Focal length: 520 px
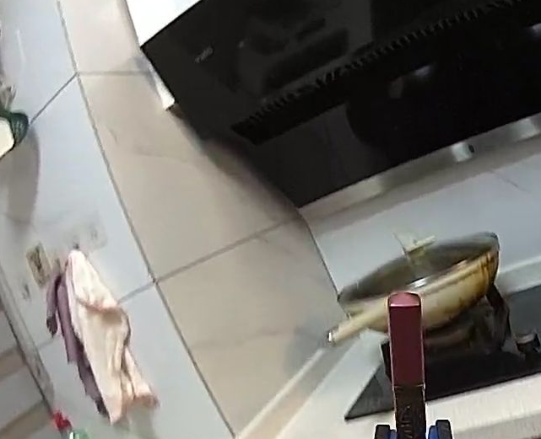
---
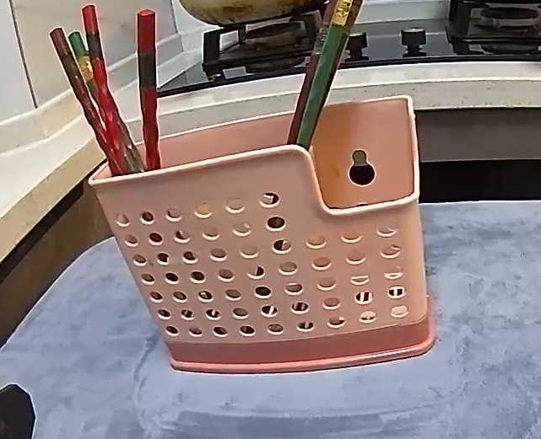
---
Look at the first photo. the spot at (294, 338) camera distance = 1.12 m
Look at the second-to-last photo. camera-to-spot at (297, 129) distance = 1.13 m
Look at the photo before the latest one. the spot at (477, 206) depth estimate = 1.13 m
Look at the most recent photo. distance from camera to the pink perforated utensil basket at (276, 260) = 0.29 m
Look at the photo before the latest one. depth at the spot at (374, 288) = 0.89 m
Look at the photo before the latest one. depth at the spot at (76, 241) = 0.94 m
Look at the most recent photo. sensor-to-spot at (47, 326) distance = 0.45 m
